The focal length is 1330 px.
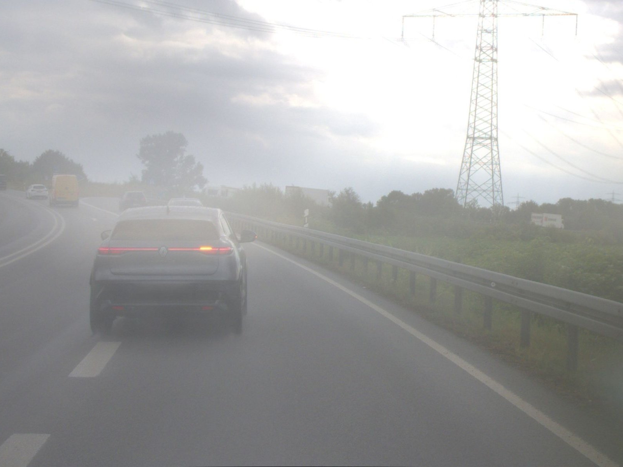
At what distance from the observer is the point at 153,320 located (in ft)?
46.1

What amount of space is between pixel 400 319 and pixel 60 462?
10389 mm

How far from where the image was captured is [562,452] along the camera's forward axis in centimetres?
848

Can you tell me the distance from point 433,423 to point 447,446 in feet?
2.94

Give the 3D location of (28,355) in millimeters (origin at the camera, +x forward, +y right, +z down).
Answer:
(13763, -2929, 1249)

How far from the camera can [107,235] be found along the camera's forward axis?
14.0 metres

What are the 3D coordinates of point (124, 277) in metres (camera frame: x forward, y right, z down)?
(14.08, -1.97, 0.46)

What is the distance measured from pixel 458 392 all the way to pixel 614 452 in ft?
8.91

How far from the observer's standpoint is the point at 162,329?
14.1m

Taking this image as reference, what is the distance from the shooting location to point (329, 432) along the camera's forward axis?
9.07m

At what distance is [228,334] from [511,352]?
299cm

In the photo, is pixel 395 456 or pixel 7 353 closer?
pixel 395 456

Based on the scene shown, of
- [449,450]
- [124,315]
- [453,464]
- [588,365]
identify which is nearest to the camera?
[453,464]

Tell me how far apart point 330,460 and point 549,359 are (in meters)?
6.22

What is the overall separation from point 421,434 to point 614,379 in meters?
3.89

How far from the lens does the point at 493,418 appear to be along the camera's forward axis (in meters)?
9.61

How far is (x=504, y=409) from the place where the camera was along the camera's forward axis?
1019cm

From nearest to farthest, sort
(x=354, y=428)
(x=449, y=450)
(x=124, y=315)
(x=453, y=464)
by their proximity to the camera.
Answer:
(x=453, y=464) < (x=449, y=450) < (x=354, y=428) < (x=124, y=315)

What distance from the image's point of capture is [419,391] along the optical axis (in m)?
11.1

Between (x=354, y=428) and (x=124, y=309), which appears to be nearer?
(x=354, y=428)

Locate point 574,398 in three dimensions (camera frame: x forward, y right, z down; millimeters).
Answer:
(10990, 2156, 1345)

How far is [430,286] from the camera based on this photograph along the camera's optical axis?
2445 cm

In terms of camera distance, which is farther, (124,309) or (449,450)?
(124,309)
